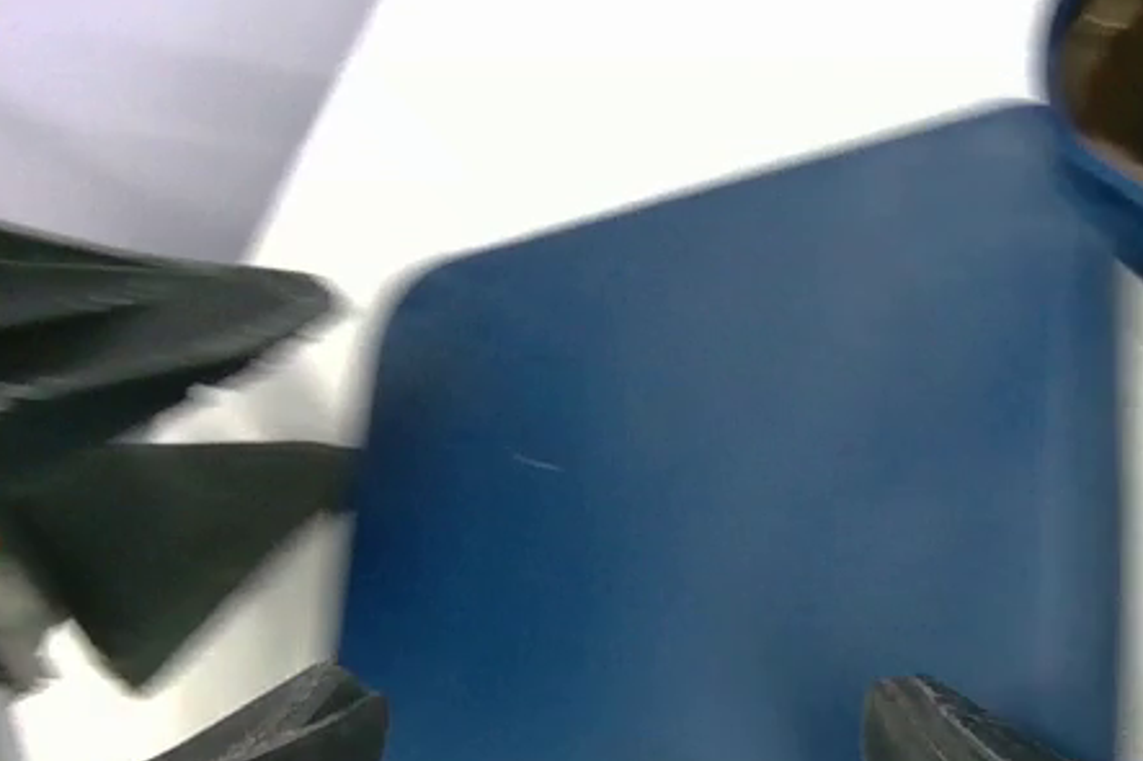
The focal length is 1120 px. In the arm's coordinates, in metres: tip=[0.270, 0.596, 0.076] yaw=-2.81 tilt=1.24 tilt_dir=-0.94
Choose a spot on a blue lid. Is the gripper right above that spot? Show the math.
Blue lid: pixel (741, 475)
Going straight down, the gripper lands at: (822, 719)
Error right in the image ≈ -0.014 m
Error up in the image ≈ 0.045 m
Image right, in the arm's axes = (cos(yaw), sin(yaw)) = (cos(-2.81), sin(-2.81)) = (-0.946, -0.326)
Image up, in the arm's axes = (-sin(yaw), cos(yaw)) = (0.326, -0.946)
Move = error right × image right + error up × image up = -0.014 × (-0.946, -0.326) + 0.045 × (0.326, -0.946) = (0.028, -0.038) m
New position = tip + move = (0.270, 0.596) + (0.028, -0.038) = (0.298, 0.558) m
Length of the move = √(0.028² + (-0.038)²) = 0.047 m
Lined up (within 0.02 m)? 0.047 ≥ 0.02, so no
